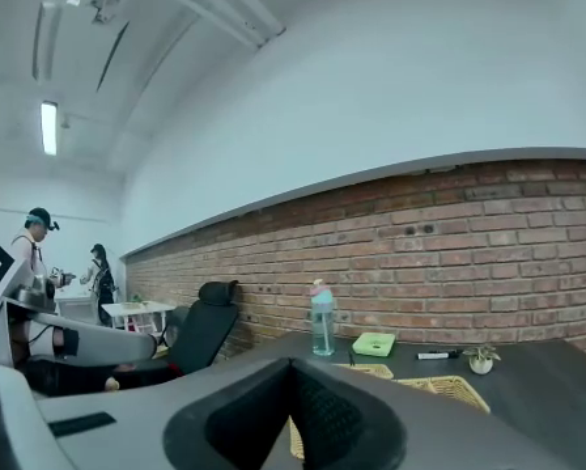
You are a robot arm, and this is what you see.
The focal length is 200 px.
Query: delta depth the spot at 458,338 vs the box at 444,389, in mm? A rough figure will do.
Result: 296mm
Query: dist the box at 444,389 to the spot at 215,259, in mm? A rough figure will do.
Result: 1438mm
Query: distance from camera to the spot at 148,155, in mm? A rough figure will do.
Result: 2448mm
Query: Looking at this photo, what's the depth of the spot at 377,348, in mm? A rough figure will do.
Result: 565mm
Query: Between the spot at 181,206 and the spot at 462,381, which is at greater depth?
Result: the spot at 181,206
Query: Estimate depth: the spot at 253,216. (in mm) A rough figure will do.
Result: 1215mm
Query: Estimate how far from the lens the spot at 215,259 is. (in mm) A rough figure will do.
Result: 1391mm
